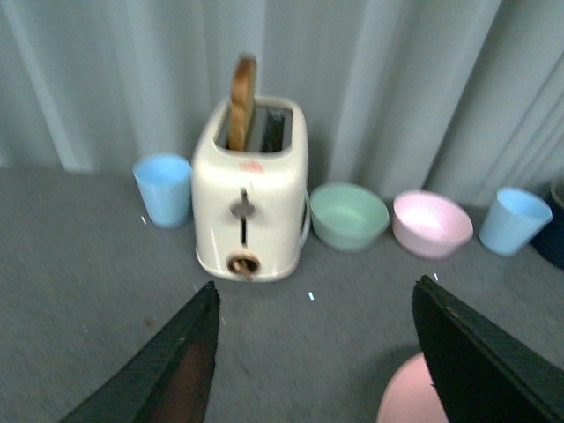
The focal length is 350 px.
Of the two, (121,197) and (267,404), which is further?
(121,197)

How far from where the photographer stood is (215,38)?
500mm

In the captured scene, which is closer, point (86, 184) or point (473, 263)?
point (473, 263)

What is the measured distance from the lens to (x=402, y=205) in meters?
0.595

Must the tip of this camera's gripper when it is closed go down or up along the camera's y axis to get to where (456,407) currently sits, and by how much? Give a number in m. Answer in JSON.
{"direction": "down", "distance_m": 0.023}

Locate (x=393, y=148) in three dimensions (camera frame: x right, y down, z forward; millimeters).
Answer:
(185, -113, 582)

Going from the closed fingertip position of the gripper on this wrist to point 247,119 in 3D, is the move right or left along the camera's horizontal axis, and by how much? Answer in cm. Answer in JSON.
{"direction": "left", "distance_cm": 5.1}

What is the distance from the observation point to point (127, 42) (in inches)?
18.66

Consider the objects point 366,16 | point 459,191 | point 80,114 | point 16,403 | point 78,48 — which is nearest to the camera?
point 16,403

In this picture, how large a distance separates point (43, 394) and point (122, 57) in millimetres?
428

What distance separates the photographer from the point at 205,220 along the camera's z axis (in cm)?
40.1

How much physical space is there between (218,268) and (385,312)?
22.1 centimetres

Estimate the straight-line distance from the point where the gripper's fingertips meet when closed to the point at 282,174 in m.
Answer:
0.283

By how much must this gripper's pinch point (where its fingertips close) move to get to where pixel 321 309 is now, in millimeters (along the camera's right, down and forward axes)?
(41, 96, 343)

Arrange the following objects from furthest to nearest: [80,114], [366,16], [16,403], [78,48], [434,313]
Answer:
[80,114], [78,48], [366,16], [16,403], [434,313]

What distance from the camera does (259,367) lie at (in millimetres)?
376

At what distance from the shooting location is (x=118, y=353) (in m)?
0.370

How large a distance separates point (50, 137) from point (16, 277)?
0.909ft

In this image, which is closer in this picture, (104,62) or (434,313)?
(434,313)

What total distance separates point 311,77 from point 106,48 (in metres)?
0.303

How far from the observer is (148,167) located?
1.713ft

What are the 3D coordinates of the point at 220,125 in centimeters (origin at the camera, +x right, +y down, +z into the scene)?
(-7.8, -11.6, 44.7)

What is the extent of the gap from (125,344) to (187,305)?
34.9 centimetres

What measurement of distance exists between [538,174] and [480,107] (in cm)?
17.6

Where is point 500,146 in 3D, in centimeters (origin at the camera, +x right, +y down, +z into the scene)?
(34.6, -11.1, 55.3)

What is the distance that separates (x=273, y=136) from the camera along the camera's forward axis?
475 mm

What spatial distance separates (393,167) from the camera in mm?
596
